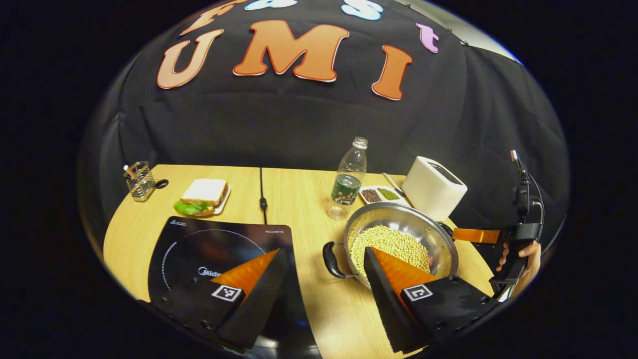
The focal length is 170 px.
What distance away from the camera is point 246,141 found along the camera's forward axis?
0.548 metres

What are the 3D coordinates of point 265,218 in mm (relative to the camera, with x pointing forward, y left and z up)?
(377, 130, -109)

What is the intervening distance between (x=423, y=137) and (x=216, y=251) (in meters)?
0.766

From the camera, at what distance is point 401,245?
0.321 m

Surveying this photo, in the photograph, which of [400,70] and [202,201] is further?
[400,70]

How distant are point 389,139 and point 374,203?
1.162ft

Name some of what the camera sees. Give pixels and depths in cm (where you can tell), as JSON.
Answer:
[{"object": "light wooden table", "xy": [300, 199], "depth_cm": 46.7}, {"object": "pot", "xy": [401, 242], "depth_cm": 33.0}, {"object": "water bottle", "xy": [347, 178]}, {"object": "induction cooktop", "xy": [199, 250], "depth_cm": 20.7}, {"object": "plate", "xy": [223, 202], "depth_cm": 37.6}, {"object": "toaster", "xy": [433, 187], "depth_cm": 38.5}]

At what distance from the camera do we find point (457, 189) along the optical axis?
1.088ft

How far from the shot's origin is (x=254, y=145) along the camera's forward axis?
564mm

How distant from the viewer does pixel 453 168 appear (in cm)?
62.1

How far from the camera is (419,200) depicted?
0.444 metres

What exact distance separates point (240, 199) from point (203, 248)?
0.215 meters

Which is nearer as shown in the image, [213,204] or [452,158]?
[213,204]

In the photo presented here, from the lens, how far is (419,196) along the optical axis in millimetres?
444

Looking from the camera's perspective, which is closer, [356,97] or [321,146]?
[356,97]

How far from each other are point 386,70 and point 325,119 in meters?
0.313

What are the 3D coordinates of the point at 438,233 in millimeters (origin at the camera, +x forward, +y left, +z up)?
(296, -288, -149)

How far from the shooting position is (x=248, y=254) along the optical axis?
0.773ft
